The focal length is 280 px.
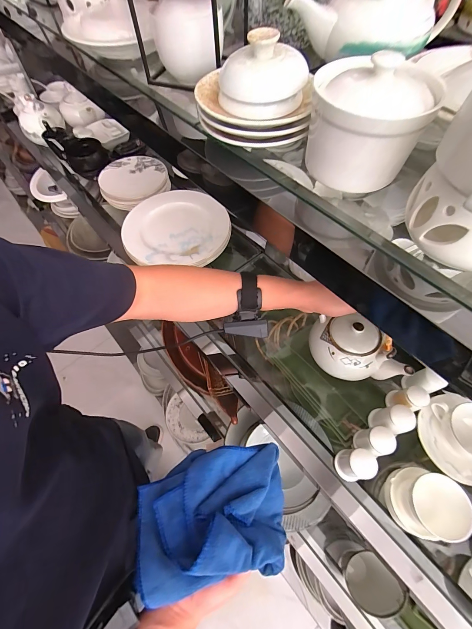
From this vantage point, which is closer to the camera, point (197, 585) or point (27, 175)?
point (197, 585)

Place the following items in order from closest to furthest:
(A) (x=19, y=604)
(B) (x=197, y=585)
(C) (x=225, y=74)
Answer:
(A) (x=19, y=604) → (C) (x=225, y=74) → (B) (x=197, y=585)

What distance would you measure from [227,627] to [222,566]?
116.2 cm

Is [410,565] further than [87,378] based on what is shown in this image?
No

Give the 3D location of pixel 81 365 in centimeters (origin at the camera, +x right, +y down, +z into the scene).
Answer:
(-88.1, 28.9, 157.7)

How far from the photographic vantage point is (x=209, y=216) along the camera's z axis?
716 mm

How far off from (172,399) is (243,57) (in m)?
1.181

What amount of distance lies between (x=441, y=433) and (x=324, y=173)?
18.87 inches

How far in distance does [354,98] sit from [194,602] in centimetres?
56.9

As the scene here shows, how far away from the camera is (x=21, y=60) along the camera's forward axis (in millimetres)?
1287

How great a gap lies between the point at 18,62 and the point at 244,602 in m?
2.598

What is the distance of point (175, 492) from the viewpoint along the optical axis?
0.407 meters

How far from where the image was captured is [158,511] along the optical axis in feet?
1.303

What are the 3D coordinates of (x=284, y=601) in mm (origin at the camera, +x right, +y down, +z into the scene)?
(191, 1126, 1081)

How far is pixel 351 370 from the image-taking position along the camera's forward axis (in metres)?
0.489

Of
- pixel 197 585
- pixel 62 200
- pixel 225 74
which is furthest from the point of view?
pixel 62 200

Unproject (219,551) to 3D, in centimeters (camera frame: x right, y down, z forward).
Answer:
(-1.9, 28.2, 32.7)

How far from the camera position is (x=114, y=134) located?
3.044ft

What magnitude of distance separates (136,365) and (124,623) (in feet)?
3.584

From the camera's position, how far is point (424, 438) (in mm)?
496

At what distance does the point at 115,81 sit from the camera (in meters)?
0.482

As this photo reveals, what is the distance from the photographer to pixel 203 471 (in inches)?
15.93

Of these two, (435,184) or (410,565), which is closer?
(435,184)
